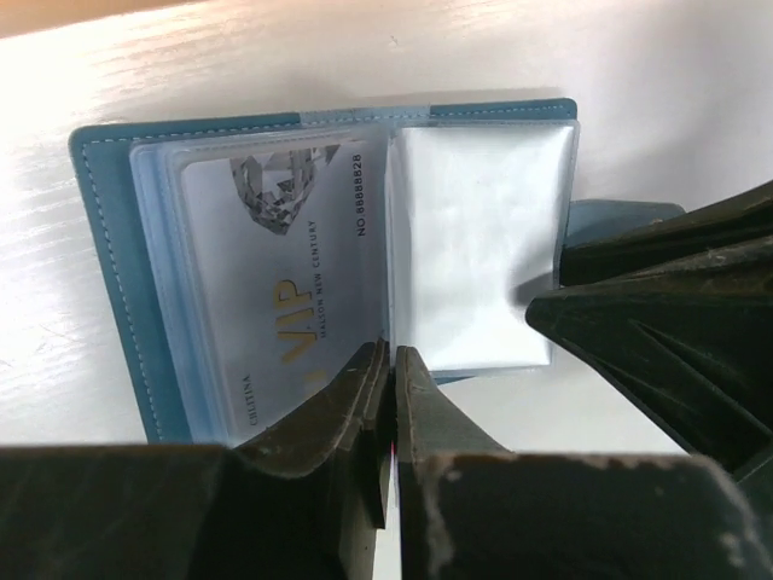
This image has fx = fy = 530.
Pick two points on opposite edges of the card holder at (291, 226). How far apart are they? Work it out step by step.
Actual span ≈ 14.6 cm
Edge pixels: (107, 289), (554, 260)
Span in the image = √((554 - 107)² + (289 - 260)²) = 448 px
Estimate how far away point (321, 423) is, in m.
0.088
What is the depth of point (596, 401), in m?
0.254
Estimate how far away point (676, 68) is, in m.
0.209
